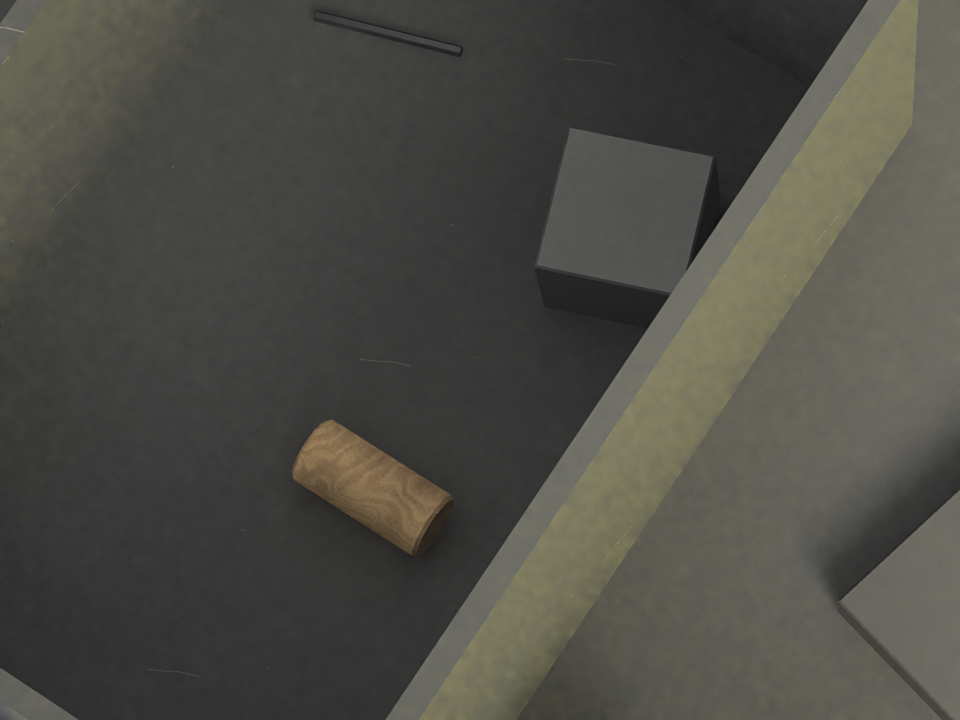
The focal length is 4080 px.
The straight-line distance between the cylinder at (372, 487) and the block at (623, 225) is 0.13 meters.
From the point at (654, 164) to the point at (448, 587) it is 0.18 meters.
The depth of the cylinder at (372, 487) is 1.51 meters.
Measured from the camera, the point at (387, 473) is 1.52 meters away.
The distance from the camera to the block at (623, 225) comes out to 1.50 meters.
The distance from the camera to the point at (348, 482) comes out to 1.52 meters.
